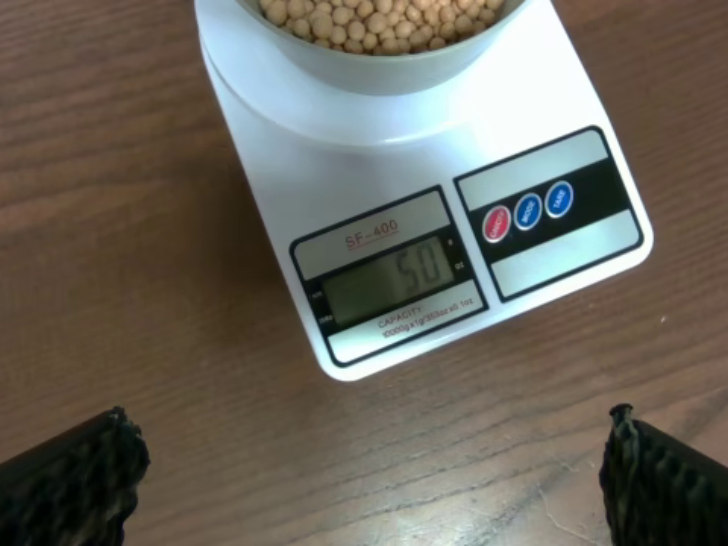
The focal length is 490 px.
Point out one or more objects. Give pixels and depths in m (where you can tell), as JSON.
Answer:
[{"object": "scale", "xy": [404, 228], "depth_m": 0.204}, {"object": "bowl", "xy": [381, 53]}]

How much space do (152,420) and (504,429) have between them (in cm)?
15.1

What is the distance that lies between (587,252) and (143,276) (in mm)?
194

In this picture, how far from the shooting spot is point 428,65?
16.4 cm

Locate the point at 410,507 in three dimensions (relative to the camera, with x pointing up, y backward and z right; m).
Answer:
(-0.099, -0.207, 0.020)

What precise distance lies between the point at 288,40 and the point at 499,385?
6.29 inches

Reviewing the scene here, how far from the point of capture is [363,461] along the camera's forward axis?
0.209 m

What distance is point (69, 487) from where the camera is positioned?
0.078 metres

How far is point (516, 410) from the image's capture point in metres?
0.212

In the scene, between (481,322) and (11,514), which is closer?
(11,514)

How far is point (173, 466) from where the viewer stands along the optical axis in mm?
209

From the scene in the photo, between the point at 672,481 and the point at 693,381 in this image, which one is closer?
the point at 672,481

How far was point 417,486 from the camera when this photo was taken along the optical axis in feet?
0.682

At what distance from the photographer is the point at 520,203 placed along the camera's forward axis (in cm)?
20.6

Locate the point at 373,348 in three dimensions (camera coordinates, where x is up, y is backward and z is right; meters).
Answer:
(-0.031, -0.201, 0.004)

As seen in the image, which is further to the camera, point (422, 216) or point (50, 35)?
point (50, 35)

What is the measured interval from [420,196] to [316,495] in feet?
0.436

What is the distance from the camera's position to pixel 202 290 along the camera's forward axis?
219 mm
